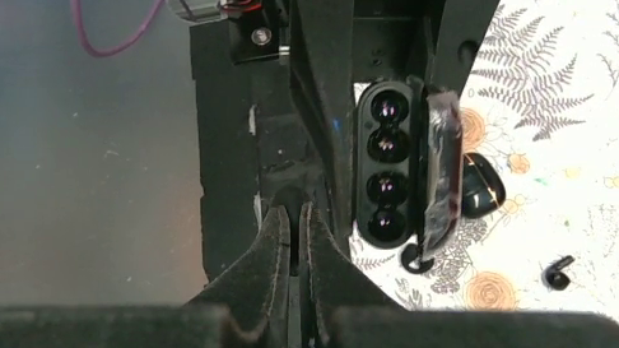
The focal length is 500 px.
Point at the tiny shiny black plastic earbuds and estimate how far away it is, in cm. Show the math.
Position in the image: (480, 186)
Opposite edges: (483, 156), (483, 216)
Apparent size = 216 − 156 = 60 px
Real size ≈ 5.0 cm
Depth = focal length × real size / apparent size = 500 × 5.0 / 60 = 41.7 cm
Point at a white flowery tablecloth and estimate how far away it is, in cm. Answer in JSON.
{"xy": [608, 97], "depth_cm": 44.1}
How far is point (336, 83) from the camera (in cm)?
19.1
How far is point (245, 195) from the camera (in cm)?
46.3
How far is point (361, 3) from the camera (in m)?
0.196
